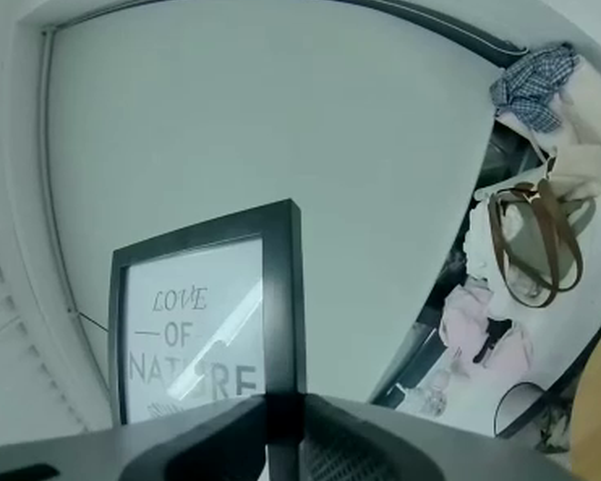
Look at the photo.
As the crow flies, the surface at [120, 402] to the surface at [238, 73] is 85.9 centimeters.
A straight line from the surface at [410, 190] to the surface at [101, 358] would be 227.9 centimeters long.
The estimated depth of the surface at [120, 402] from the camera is 11.7 centimeters.
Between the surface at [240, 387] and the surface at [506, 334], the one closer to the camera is the surface at [240, 387].
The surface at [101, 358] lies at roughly 142.5 centimeters from the camera.
